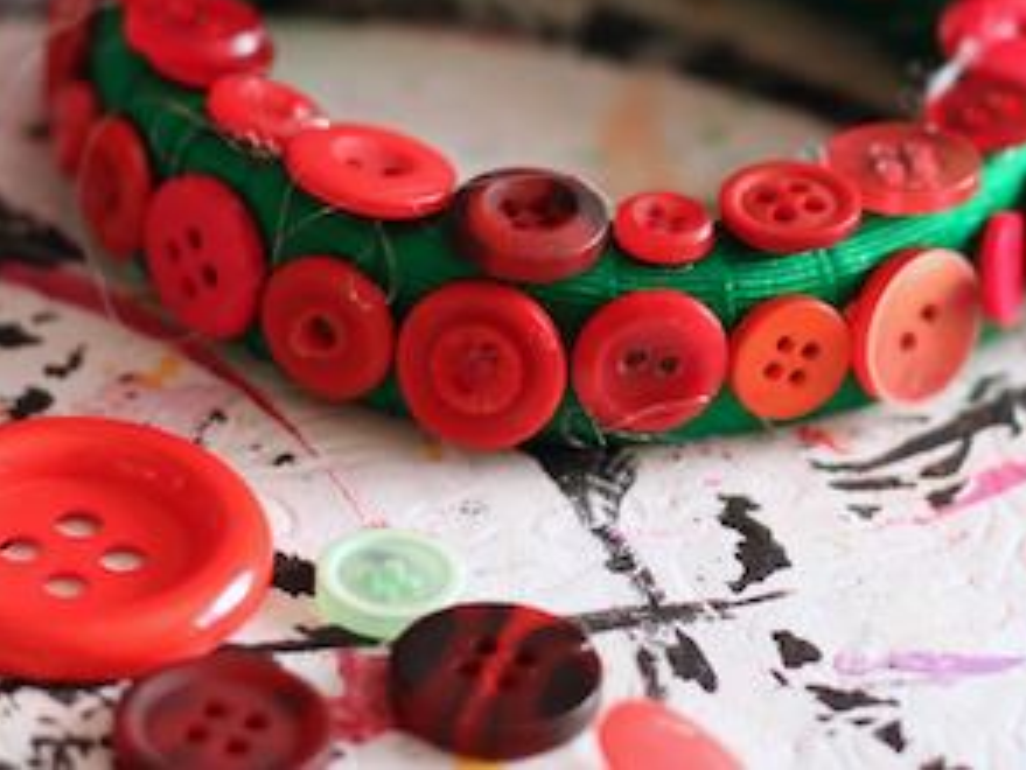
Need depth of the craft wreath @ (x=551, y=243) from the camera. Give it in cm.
37.0 cm
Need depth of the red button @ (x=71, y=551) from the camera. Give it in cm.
35.3 cm
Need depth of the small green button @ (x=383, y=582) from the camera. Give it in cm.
35.6 cm
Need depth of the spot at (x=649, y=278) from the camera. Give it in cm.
37.4 cm
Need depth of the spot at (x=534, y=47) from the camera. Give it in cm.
44.2 cm
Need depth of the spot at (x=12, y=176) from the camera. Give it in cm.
41.3 cm
